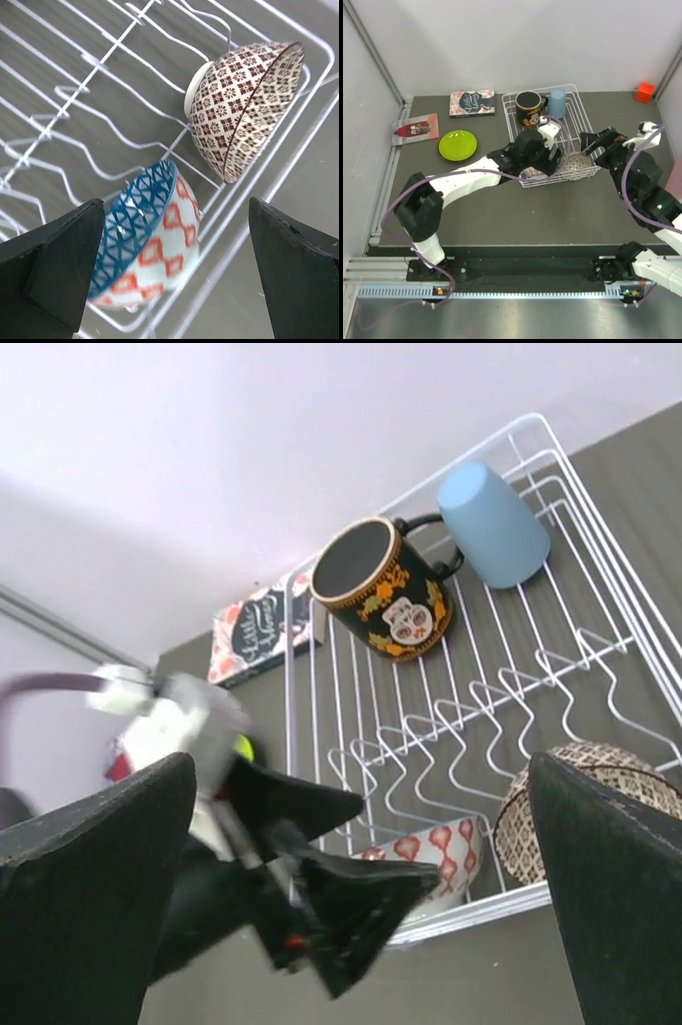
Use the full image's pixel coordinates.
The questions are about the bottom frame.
- how far away is point column 111, row 408 from the camera in this shot
I need it in inches. Number only.
= 23.9
- Not the pixel distance, the real one: how far is point column 278, row 530 from the dish rack located at column 490, row 698, in inches? Number only.
= 15.0
- Find the distance between the dish rack located at column 490, row 698 and the camera. I need it in inches. Number only.
= 19.9
- So how much further back is point column 392, row 413 than point column 491, row 862, then, in inches? Number only.
= 5.9
- How far are point column 392, row 413 and point column 151, row 518 from each other, in inches? Number only.
= 13.5
- Tell me how far into the scene point column 643, row 922 sits, measured from the camera. I need it in inches. Number only.
= 3.3
- Estimate how far from the lens point column 361, row 671 is. I need it in inches. Number only.
= 25.2
